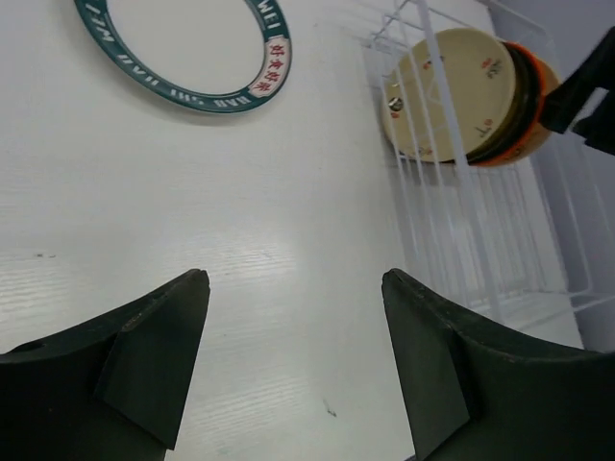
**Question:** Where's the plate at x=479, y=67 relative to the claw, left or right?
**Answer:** right

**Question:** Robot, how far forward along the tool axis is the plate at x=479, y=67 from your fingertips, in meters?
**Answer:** 0.317

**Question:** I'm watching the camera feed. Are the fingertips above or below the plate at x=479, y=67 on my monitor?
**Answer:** below

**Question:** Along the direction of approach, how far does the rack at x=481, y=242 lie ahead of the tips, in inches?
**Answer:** 5.6

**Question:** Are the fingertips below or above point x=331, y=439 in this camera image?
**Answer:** above

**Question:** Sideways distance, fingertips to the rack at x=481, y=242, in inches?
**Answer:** 6.8 to the right

